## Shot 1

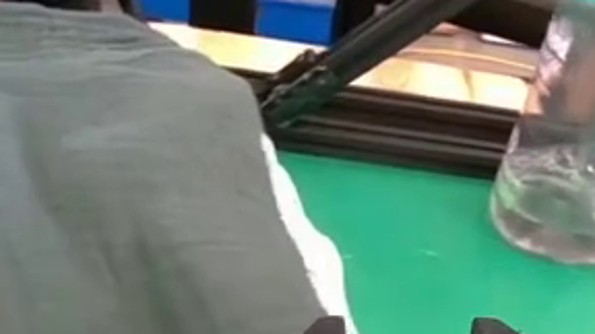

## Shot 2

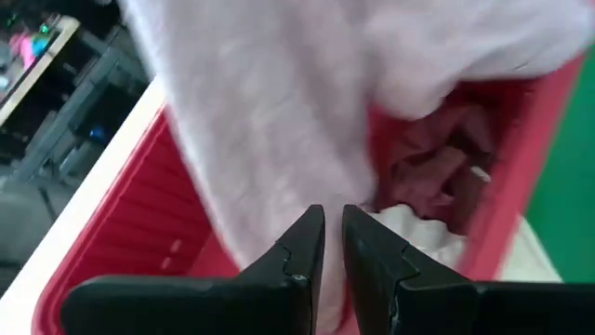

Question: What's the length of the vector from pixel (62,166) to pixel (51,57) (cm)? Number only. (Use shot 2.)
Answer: 89.5

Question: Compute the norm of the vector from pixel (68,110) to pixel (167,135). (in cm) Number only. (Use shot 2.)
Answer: 238.6

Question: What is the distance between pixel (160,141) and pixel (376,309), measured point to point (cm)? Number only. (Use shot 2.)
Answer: 40.5

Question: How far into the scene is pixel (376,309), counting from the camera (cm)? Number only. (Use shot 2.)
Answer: 7.6

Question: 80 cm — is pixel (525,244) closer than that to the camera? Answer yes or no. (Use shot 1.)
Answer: yes

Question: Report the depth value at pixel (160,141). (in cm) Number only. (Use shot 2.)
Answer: 41.3

